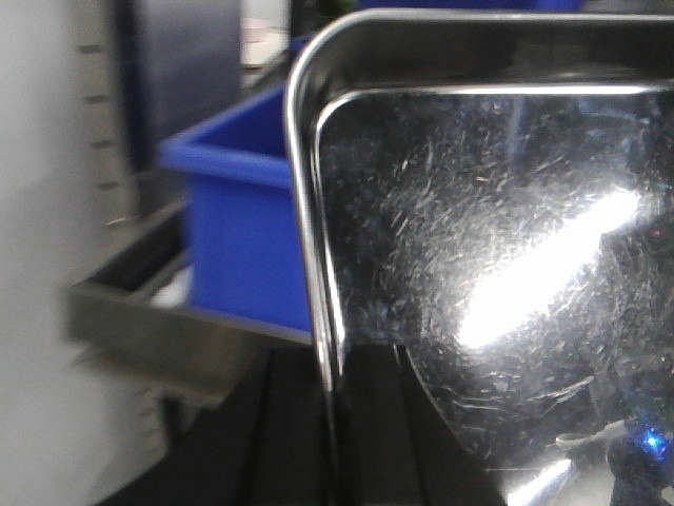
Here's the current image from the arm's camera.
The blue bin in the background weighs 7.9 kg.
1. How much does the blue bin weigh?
The blue bin weighs 7.9 kg.
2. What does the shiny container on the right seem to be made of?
Polished metal, likely stainless steel
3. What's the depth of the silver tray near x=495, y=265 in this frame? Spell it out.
Fifteen centimetres
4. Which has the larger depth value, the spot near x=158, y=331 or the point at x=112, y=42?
The point at x=112, y=42
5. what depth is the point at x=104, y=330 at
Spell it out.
Fifty-one centimetres
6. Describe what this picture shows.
A shiny, scratched container with a rounded rim fills the right side in close-up, with a dark gripper at the bottom and a blurry blue bin on a shelf-like surface behind.
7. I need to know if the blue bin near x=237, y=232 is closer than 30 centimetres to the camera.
Nope
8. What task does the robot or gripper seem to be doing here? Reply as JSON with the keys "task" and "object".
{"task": "reaching toward or handling a container", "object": "shiny metal container"}
